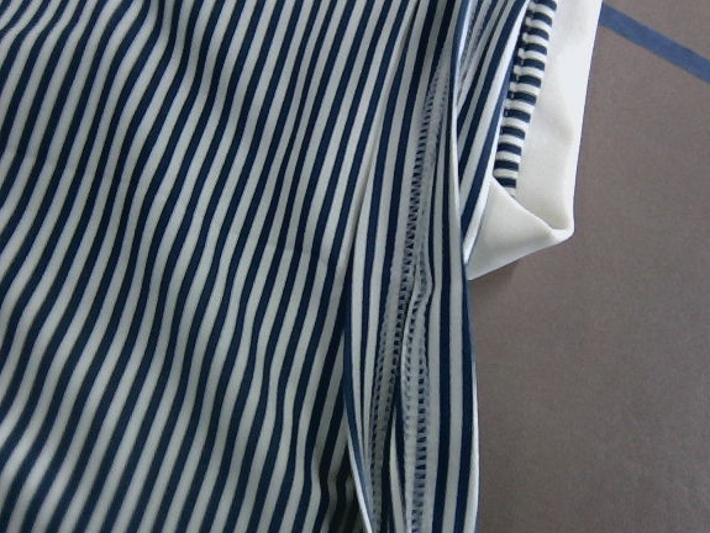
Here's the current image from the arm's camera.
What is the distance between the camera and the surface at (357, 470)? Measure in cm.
15.8 cm from the camera.
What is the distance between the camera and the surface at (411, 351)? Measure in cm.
16.3 cm from the camera.
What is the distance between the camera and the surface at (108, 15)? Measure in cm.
18.5 cm from the camera.
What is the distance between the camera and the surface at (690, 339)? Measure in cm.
20.7 cm from the camera.
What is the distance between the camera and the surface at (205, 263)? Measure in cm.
17.1 cm from the camera.
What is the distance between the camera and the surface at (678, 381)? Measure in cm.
20.2 cm from the camera.
